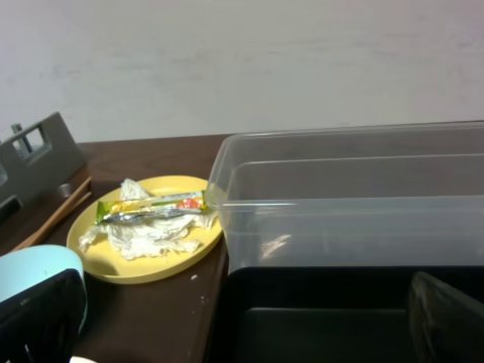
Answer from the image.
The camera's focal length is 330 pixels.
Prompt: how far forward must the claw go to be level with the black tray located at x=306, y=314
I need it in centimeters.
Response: ~13.1 cm.

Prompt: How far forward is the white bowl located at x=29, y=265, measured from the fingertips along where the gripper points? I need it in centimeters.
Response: ~18.1 cm.

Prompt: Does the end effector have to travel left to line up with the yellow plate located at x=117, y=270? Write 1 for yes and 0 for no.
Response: 1

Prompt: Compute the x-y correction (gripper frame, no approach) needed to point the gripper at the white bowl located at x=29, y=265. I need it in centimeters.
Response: Left: 20.8 cm, then down: 13.6 cm.

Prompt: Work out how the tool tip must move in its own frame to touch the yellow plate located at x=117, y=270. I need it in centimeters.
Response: Left: 12.7 cm, then down: 15.0 cm, then forward: 19.1 cm.

